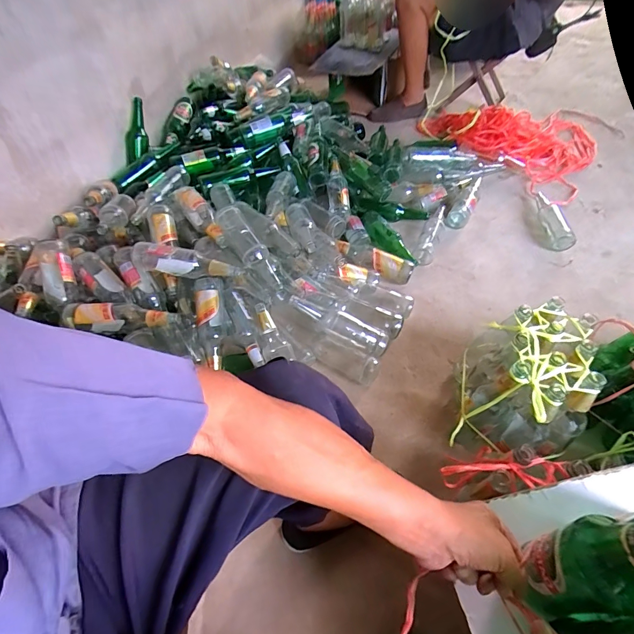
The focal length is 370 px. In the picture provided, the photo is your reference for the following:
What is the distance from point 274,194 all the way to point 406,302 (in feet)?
1.592

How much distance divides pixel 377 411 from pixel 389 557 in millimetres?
284

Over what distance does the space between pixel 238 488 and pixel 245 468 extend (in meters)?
0.082

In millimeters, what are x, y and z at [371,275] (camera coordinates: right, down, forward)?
(151, -113, 1027)

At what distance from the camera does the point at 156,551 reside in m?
0.372

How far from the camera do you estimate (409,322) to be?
974 mm

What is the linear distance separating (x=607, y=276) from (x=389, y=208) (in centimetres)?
65.0

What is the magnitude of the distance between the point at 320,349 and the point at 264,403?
0.628m

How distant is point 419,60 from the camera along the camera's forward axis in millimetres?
1569

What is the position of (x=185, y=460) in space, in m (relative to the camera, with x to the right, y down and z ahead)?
(-0.130, 0.142, 0.367)

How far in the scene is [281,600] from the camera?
65.1 centimetres

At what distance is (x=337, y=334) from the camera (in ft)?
2.987

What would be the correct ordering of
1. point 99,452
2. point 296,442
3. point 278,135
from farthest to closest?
point 278,135 > point 296,442 > point 99,452

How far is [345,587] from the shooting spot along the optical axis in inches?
25.71

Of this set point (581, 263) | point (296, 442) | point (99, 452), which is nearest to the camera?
point (99, 452)

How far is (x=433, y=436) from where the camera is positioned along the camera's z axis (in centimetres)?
80.2

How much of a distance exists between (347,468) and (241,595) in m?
0.523

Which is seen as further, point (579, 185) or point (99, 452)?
point (579, 185)

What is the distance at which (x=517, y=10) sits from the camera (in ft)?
4.183

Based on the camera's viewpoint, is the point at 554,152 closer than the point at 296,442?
No

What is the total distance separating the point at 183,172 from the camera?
3.641ft

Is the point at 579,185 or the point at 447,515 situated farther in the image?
the point at 579,185

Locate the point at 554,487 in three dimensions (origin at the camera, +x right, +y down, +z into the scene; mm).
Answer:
(311, 223, 485)
